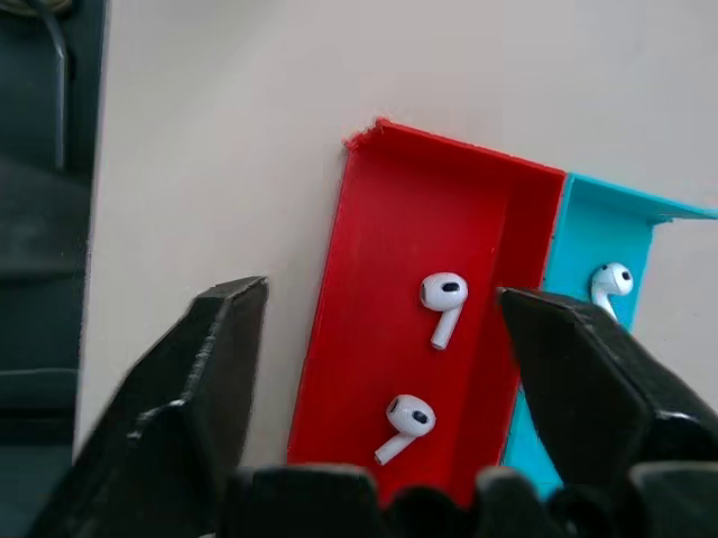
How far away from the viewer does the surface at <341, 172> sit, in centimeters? 17.2cm
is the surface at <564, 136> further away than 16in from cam nope
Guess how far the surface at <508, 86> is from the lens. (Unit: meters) 0.183m
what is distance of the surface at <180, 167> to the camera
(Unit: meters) 0.161m
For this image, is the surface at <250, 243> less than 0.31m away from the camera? yep
